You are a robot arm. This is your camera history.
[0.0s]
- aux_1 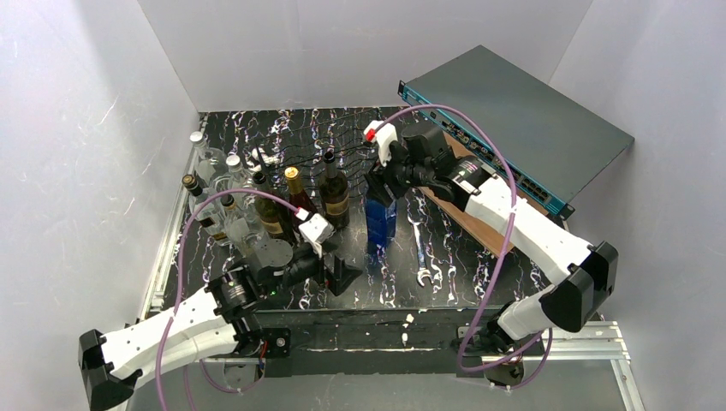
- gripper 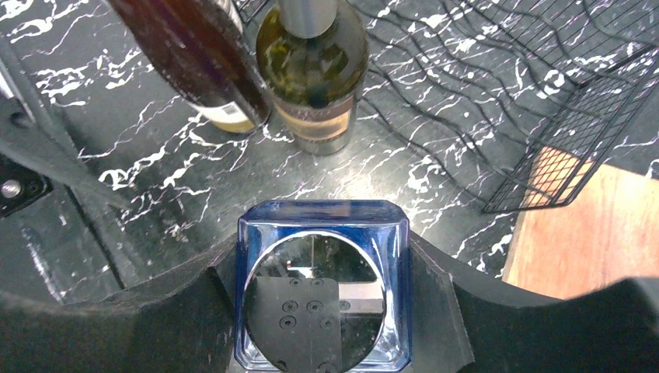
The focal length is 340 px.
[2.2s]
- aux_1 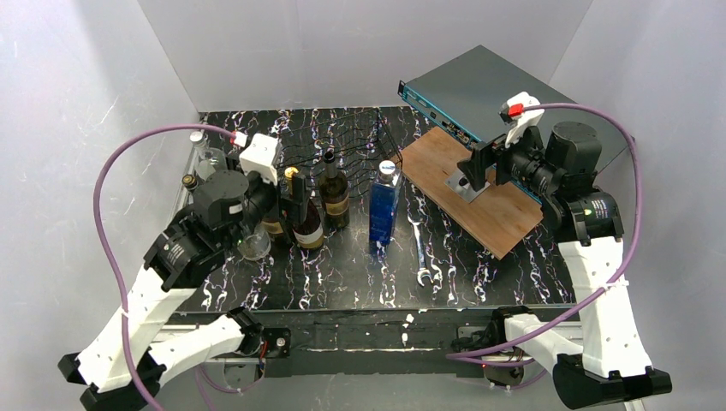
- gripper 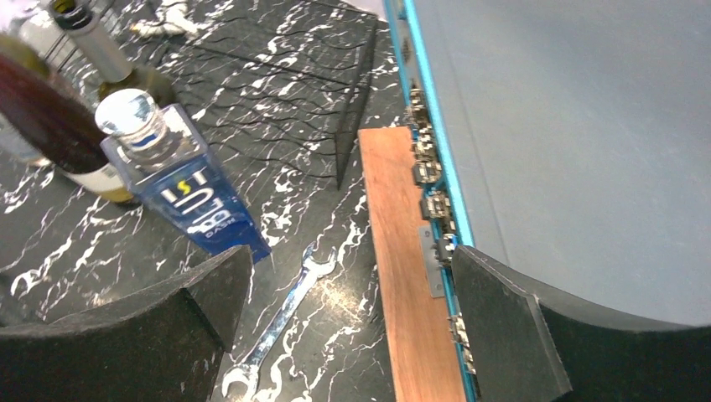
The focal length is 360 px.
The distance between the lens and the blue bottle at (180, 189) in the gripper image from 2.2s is 27 cm.
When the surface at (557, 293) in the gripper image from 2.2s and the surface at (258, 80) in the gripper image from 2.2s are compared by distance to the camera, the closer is the surface at (557, 293) in the gripper image from 2.2s.
